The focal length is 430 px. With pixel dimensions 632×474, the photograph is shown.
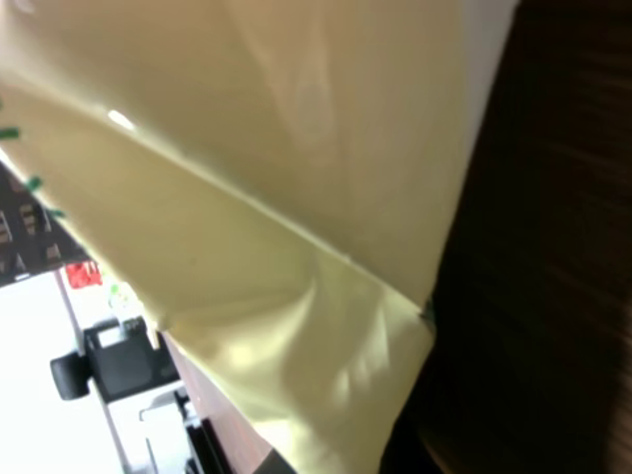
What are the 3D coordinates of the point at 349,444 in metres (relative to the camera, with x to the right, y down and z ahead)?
(0.005, 0.031, 0.063)

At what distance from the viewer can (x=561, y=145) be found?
48mm

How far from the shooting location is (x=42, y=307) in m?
2.33

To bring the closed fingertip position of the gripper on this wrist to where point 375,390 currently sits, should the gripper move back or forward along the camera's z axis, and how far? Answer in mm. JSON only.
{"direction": "back", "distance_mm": 33}

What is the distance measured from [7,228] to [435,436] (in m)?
0.31

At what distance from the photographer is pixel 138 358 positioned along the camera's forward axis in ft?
7.74

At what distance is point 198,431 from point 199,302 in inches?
14.64

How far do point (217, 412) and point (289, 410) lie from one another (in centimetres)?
27.9

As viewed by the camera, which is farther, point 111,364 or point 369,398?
point 111,364

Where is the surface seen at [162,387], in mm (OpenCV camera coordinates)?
(-950, 942, 2746)

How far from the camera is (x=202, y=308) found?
58 mm

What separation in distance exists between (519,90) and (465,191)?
1.6 centimetres

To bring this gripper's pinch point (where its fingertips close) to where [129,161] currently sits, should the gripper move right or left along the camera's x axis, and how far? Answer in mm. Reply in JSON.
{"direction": "left", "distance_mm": 29}

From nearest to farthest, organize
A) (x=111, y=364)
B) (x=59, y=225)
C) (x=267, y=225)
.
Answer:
(x=267, y=225)
(x=59, y=225)
(x=111, y=364)

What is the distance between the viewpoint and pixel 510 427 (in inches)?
2.62

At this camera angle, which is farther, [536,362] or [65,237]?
[65,237]

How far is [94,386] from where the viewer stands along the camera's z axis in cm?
258.8

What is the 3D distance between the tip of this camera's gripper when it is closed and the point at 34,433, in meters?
3.17

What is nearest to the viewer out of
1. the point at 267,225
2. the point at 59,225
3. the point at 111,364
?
the point at 267,225

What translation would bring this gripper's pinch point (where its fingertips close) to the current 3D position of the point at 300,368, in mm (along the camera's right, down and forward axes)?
(-10, -16, -34)

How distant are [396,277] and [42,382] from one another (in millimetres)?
2970

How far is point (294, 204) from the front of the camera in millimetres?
52

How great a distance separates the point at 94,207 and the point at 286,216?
0.073ft

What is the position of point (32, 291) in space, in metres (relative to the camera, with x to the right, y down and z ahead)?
(-1.434, 0.278, 2.281)

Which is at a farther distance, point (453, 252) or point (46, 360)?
point (46, 360)

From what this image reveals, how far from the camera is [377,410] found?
0.207 feet

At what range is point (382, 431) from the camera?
0.06 m
